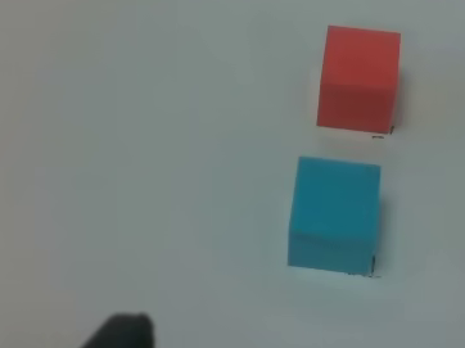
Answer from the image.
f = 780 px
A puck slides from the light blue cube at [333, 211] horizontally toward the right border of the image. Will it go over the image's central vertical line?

no

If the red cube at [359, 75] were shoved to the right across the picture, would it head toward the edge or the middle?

the edge

